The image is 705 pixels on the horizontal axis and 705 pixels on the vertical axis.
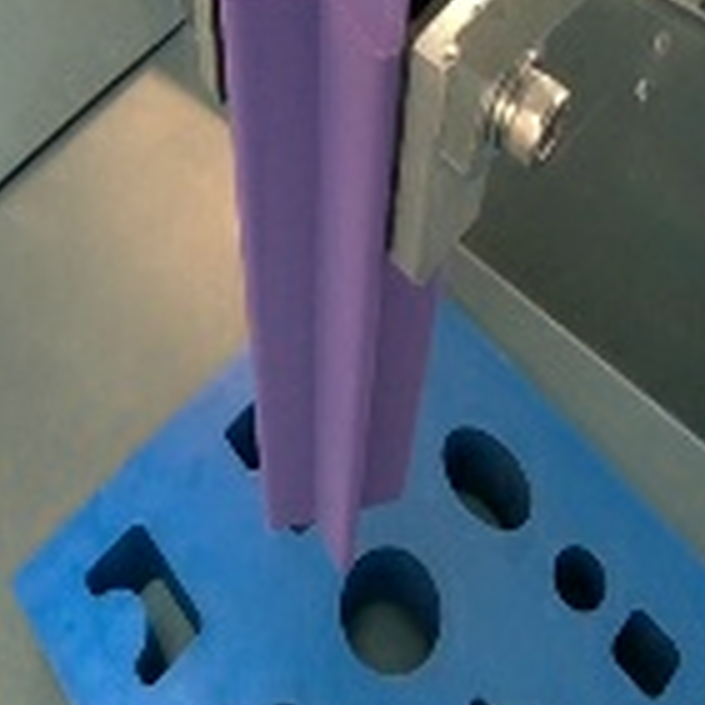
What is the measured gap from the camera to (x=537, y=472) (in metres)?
0.37

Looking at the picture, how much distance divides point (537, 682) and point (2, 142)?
0.41m

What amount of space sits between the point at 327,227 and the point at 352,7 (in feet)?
0.12

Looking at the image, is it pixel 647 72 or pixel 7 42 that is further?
pixel 7 42

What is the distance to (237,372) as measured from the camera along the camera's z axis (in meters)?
0.39

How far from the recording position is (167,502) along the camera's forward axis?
14.07 inches

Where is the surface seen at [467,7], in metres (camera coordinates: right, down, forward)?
(0.016, -0.036, 0.109)

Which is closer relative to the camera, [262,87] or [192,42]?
[262,87]

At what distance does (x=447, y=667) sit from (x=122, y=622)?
13.8cm

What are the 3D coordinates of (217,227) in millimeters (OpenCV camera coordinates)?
(-86, -60, 489)

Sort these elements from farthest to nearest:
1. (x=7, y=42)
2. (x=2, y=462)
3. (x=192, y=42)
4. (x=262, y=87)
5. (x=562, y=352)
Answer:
(x=192, y=42)
(x=7, y=42)
(x=562, y=352)
(x=2, y=462)
(x=262, y=87)

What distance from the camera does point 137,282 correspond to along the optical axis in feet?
1.54

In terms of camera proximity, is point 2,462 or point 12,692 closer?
point 12,692

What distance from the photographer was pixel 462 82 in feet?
0.35

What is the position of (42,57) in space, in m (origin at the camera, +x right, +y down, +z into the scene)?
(-0.212, -0.151, 0.511)

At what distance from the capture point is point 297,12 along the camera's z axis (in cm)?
11.5

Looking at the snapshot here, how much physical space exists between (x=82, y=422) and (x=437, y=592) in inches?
8.27

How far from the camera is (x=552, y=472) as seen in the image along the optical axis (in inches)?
14.58

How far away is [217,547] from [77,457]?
0.382ft

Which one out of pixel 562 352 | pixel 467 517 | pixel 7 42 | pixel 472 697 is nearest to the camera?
pixel 472 697

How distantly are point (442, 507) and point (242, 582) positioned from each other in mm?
93

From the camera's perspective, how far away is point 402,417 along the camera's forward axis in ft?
0.61

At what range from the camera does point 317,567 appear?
347 millimetres
